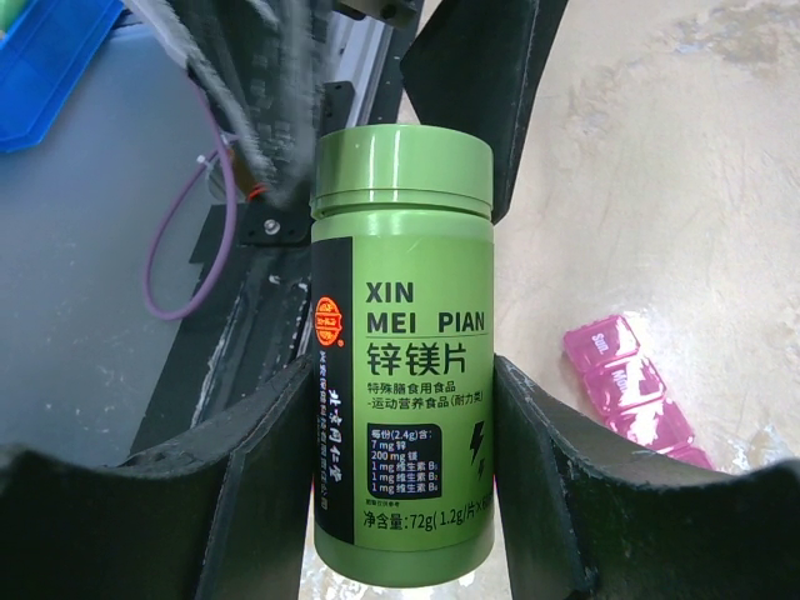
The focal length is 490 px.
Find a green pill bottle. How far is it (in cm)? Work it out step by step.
Location: (401, 205)
Edge pixels: (314, 356), (493, 356)
Apparent size = 493 − 314 = 179 px
True size ≈ 4.4 cm
Distance = focal length × true size ÷ apparent size = 490 × 4.4 ÷ 179 = 12.0 cm
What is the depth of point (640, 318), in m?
0.318
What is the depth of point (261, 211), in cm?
44.1
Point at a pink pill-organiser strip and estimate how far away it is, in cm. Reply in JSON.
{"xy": [623, 384], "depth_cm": 28.0}
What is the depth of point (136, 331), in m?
0.420
